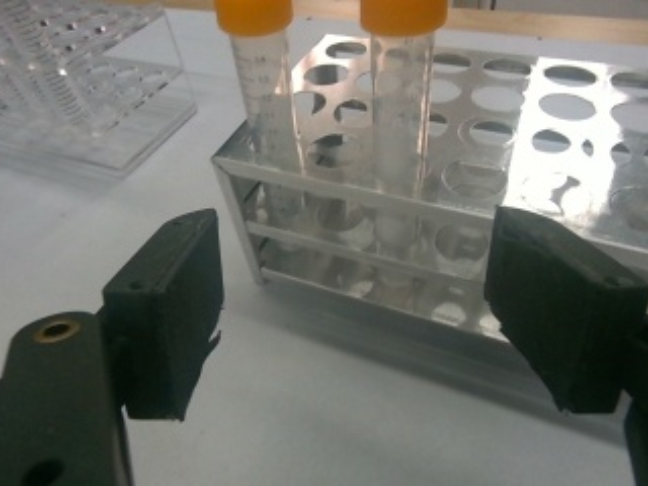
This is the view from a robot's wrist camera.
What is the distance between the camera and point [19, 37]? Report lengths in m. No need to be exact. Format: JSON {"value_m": 0.23}
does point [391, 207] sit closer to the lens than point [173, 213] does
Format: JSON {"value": true}
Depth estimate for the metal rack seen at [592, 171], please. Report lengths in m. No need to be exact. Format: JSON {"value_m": 0.13}
